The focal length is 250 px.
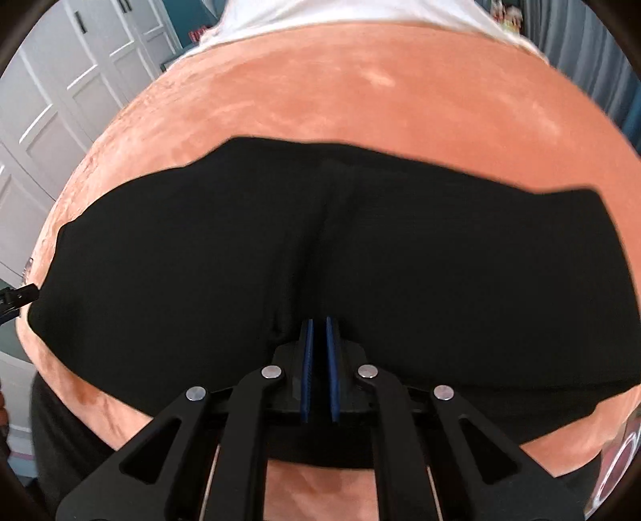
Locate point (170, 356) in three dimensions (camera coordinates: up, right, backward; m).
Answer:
(-0.056, -0.088, -0.118)

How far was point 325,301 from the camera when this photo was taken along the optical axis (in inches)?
4.60

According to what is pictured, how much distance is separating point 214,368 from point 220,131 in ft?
0.901

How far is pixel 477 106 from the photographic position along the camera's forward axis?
225mm

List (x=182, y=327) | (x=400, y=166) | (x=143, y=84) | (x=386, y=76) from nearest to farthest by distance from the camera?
(x=182, y=327) < (x=400, y=166) < (x=386, y=76) < (x=143, y=84)

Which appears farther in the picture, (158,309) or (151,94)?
(151,94)

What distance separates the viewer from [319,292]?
119 millimetres

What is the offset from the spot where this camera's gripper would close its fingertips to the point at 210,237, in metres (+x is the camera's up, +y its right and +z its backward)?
(0.051, -0.069, -0.014)

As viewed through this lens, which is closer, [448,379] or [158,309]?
[448,379]

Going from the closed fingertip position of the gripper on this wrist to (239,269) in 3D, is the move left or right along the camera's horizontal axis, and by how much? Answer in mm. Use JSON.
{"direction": "left", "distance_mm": 45}

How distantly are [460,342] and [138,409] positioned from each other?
0.666 ft

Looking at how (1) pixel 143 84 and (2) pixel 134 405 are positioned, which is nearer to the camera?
(2) pixel 134 405

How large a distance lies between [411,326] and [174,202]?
0.590 feet

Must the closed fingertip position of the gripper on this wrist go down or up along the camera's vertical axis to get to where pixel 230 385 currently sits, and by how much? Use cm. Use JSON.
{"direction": "down", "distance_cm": 2.7}

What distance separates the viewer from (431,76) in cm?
27.1

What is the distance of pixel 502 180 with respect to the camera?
16.6 centimetres

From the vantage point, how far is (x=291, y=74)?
321 mm

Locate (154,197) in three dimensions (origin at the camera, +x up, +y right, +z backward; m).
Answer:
(0.055, -0.142, -0.173)

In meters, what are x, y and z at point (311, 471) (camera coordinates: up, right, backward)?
(-0.109, -0.004, -0.092)

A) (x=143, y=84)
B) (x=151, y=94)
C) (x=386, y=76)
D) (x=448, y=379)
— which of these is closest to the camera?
(x=448, y=379)

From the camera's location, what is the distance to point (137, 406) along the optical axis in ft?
0.359

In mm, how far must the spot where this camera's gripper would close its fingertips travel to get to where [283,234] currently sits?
55

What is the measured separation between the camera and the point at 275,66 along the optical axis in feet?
1.170

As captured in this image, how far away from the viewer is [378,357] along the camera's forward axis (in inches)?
4.02

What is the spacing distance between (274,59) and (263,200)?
0.464 metres

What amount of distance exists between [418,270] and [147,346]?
16.7cm

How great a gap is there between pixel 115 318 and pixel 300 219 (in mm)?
161
